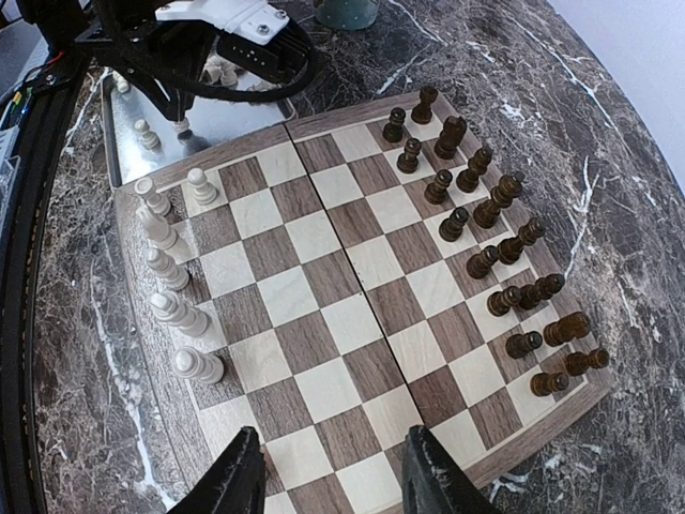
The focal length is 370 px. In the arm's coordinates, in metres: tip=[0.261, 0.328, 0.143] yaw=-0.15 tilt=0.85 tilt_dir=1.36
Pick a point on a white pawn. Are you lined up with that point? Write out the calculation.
White pawn: at (200, 366)
Spot straight below the gripper: (321, 424)
Gap right in the picture ≈ -0.061 m
Gap up in the picture ≈ 0.027 m
Picture right, in the arm's axes = (cos(yaw), sin(yaw)) = (cos(-0.15), sin(-0.15)) = (0.989, -0.149)
Picture up, in the arm's axes = (-sin(yaw), cos(yaw)) = (0.149, 0.989)
Move = gap right × picture right + gap up × picture up = -0.061 × (0.989, -0.149) + 0.027 × (0.149, 0.989) = (-0.056, 0.036) m
Target = tip + move = (0.261, 0.328) + (-0.056, 0.036) = (0.205, 0.364) m
Length of the move = √((-0.056)² + 0.036²) = 0.067 m
Lined up (within 0.02 m)? 0.067 ≥ 0.02, so no
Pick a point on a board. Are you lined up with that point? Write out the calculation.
Board: at (353, 332)
Spot straight below the gripper: (321, 424)
Gap right in the picture ≈ 0.018 m
Gap up in the picture ≈ 0.054 m
Picture right, in the arm's axes = (cos(yaw), sin(yaw)) = (cos(-0.15), sin(-0.15)) = (0.989, -0.149)
Picture up, in the arm's axes = (-sin(yaw), cos(yaw)) = (0.149, 0.989)
Move = gap right × picture right + gap up × picture up = 0.018 × (0.989, -0.149) + 0.054 × (0.149, 0.989) = (0.026, 0.051) m
Target = tip + move = (0.261, 0.328) + (0.026, 0.051) = (0.287, 0.379) m
Length of the move = √(0.026² + 0.051²) = 0.057 m
Lined up (within 0.02 m)? 0.057 ≥ 0.02, so no
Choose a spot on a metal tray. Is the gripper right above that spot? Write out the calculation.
Metal tray: at (219, 122)
Spot straight below the gripper: (321, 424)
Gap right in the picture ≈ -0.092 m
Gap up in the picture ≈ 0.238 m
Picture right, in the arm's axes = (cos(yaw), sin(yaw)) = (cos(-0.15), sin(-0.15)) = (0.989, -0.149)
Picture up, in the arm's axes = (-sin(yaw), cos(yaw)) = (0.149, 0.989)
Move = gap right × picture right + gap up × picture up = -0.092 × (0.989, -0.149) + 0.238 × (0.149, 0.989) = (-0.056, 0.249) m
Target = tip + move = (0.261, 0.328) + (-0.056, 0.249) = (0.205, 0.577) m
Length of the move = √((-0.056)² + 0.249²) = 0.255 m
Lined up (within 0.02 m)? 0.255 ≥ 0.02, so no
